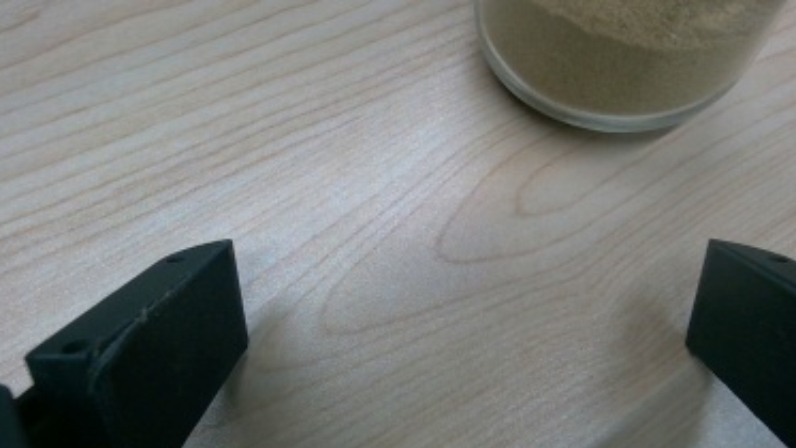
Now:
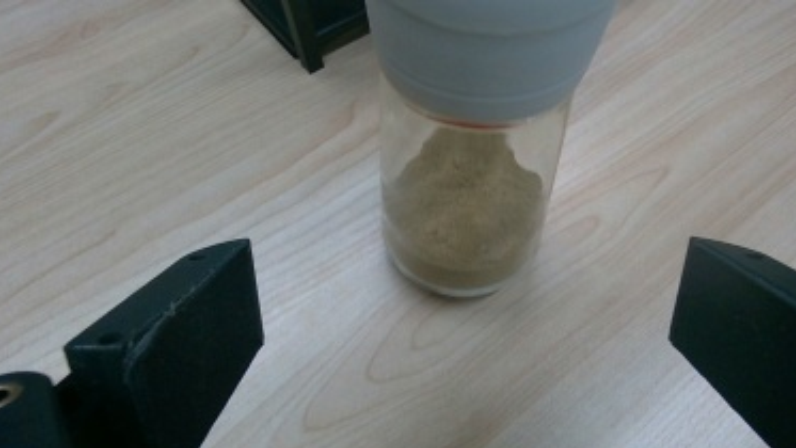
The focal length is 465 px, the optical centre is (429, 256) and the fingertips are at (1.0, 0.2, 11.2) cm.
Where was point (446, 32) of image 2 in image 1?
out of view
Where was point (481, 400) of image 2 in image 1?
[639, 306]
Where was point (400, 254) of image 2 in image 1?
[515, 48]
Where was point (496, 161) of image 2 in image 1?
out of view
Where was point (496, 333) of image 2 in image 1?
[661, 203]
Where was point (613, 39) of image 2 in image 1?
out of view
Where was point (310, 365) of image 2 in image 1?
[338, 227]
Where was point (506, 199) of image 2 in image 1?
out of view
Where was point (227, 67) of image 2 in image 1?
out of view
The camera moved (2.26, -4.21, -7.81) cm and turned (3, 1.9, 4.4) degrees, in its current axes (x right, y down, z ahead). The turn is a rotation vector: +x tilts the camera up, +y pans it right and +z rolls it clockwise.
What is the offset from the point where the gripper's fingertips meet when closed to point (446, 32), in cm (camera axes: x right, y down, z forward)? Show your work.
Match in image 1: out of view, so can't triangulate
Depth by eye ~ 10.3 cm
Right of the camera = (x - centre x) * depth / focal length = (446 - 429) * 10.3 / 465 = 0.4 cm
Down from the camera = (y - centre y) * depth / focal length = (32 - 256) * 10.3 / 465 = -5.0 cm
From the fingertips = (right, down, depth) - fingertips = (0.4, -5.0, 10.3) - (1.0, 0.2, 11.2) = (-0.6, -5.2, -0.9) cm
If I closed now, would that point be between the fingertips? no
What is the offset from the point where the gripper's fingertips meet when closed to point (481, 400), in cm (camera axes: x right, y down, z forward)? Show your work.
Match in image 1: (639, 306)
Lens distortion: small
With the camera's turn undone = (639, 306) rotated by (-3, -1.9, -4.4) degrees = (626, 314)
Shift in x = 626 - 481 = 145 px
Pixels from centre = 626 - 429 = 197 px
Depth = (focal length * move right - pixels from centre * move ahead) / shift = (465 * 2.26 - 197 * (-7.81)) / 145 = (1050.9 - (-1538.57)) / 145 = 2589.47 / 145 = 17.9 cm
Right of the camera = (x - centre x) * depth / focal length = (481 - 429) * 17.9 / 465 = 2.0 cm
Down from the camera = (y - centre y) * depth / focal length = (400 - 256) * 17.9 / 465 = 5.5 cm
From the fingertips = (right, down, depth) - fingertips = (2.0, 5.5, 17.9) - (1.0, 0.2, 11.2) = (1.0, 5.3, 6.7) cm
If I closed now, would that point be between the fingertips? no
